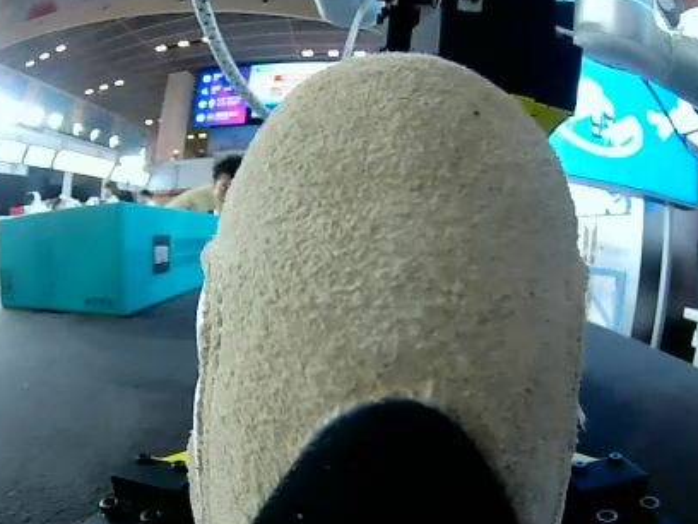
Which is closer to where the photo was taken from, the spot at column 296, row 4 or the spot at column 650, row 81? the spot at column 650, row 81
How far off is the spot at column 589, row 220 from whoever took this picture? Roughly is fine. 3.2 meters
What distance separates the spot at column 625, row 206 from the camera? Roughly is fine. 2.4 meters
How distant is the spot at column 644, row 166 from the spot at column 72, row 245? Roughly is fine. 2.0 meters
